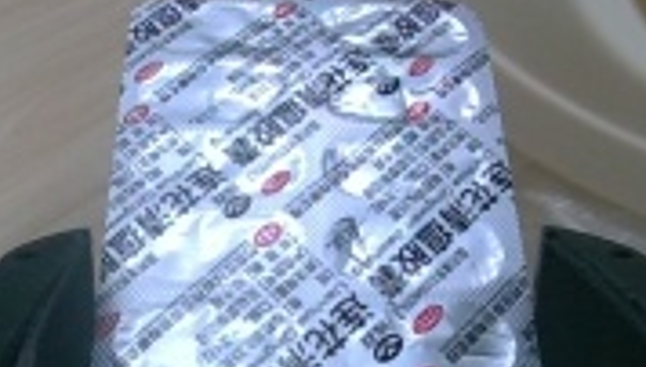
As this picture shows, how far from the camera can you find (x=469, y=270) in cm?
10.4

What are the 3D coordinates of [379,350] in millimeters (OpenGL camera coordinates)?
(7, -21, -97)

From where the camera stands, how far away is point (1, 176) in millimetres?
314

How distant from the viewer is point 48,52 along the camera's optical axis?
38.2cm

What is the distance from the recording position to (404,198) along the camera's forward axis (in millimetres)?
110

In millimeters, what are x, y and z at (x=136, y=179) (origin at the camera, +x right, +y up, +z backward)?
(-27, 0, -110)

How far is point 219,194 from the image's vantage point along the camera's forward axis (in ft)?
0.357

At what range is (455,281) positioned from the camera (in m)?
0.102

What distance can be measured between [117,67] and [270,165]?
292 millimetres

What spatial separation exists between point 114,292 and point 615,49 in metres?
0.108

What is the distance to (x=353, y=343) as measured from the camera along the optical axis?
0.097 meters

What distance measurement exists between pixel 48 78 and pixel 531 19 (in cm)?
26.4

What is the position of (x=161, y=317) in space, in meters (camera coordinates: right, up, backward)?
(-0.020, -0.017, -0.096)

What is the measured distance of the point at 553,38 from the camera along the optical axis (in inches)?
6.49

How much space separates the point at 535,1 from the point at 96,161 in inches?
8.56

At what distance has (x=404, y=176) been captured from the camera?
0.367 feet
